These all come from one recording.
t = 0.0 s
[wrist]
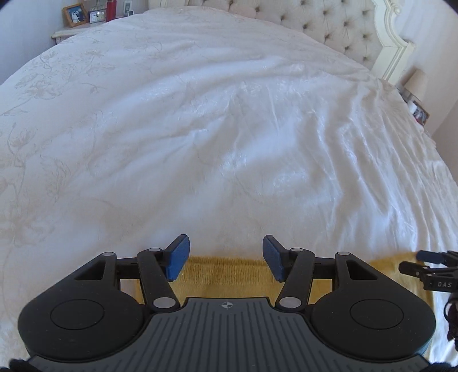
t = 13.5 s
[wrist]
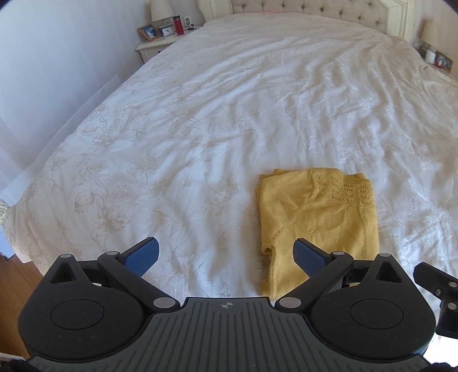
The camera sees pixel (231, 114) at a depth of 53 centimetres.
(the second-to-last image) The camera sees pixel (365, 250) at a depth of 24 centimetres.
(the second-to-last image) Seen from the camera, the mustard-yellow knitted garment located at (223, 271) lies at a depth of 18 centimetres.
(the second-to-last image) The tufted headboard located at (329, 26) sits 91 centimetres from the camera.
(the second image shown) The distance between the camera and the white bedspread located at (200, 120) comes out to 53 centimetres.
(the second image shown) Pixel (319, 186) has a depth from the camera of 36 centimetres.
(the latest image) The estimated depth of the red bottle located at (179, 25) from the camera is 130 centimetres.
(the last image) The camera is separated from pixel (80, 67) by 102 centimetres.
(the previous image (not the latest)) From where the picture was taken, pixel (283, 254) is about 11 centimetres away.
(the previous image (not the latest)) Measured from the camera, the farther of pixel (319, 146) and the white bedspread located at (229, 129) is pixel (319, 146).
